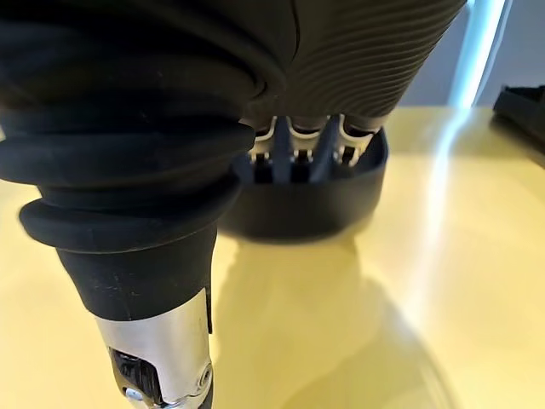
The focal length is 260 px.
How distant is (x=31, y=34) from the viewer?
0.118 ft

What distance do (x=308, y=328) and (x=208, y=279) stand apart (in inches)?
2.78

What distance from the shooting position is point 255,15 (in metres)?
0.05

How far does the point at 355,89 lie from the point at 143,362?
10.2 centimetres

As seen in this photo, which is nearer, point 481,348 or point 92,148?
point 92,148

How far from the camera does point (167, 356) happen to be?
75 mm

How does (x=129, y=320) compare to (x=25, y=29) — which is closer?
(x=25, y=29)

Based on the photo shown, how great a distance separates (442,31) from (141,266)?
0.302 feet

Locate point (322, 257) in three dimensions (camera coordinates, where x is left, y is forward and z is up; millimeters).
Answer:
(-35, 162, -27)

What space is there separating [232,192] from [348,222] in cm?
12.4

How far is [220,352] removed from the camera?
11.8 centimetres

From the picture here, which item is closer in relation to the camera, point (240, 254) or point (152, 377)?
point (152, 377)

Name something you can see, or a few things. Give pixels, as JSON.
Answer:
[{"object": "housing", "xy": [306, 200]}]

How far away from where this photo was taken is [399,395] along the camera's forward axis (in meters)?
0.10

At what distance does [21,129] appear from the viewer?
4.5 centimetres

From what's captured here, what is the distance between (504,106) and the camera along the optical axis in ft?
0.98

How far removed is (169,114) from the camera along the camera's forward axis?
50 millimetres

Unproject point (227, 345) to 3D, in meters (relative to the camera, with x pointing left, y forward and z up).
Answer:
(0.018, 0.120, -0.061)
